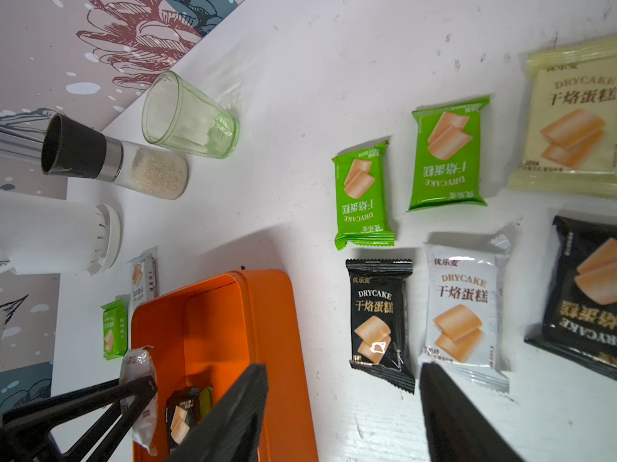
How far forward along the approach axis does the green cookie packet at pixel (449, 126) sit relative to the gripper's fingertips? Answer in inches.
5.4 in
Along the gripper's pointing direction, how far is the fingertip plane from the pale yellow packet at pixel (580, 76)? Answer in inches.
4.5 in
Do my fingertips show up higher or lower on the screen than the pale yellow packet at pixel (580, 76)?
Lower
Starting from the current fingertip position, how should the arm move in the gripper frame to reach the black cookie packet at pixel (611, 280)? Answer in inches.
5.7 in to the right; 0.1 in up; 2.0 in forward
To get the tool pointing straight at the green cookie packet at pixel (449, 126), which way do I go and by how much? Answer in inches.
3.0 in to the right; 2.6 in up
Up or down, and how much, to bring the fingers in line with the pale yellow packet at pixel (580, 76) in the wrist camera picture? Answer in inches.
3.7 in up
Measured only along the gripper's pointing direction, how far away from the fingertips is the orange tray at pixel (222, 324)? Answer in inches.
6.2 in
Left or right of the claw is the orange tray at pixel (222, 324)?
Left
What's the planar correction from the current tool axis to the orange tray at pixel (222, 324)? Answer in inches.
5.3 in to the left; 5.4 in down
